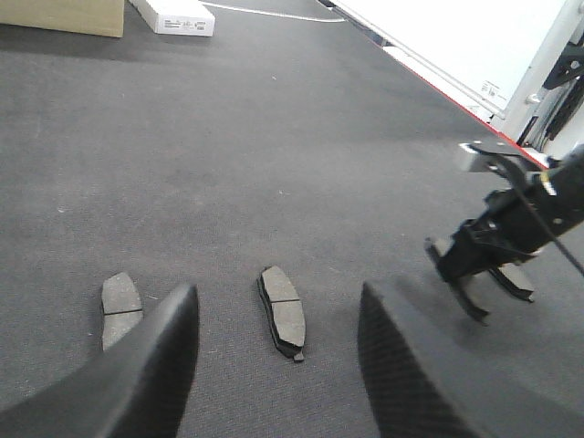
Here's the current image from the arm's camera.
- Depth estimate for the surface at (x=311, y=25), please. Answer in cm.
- roughly 140.1 centimeters
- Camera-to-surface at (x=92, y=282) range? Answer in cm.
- roughly 44.0 centimeters
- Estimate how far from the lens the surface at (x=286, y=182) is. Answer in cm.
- roughly 66.0 centimeters
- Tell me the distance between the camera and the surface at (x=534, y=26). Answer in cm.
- roughly 98.7 centimeters
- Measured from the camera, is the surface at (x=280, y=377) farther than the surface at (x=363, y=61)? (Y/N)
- N
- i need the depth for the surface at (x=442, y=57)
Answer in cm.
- roughly 122.0 centimeters
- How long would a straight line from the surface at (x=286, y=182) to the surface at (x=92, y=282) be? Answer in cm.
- roughly 31.0 centimeters
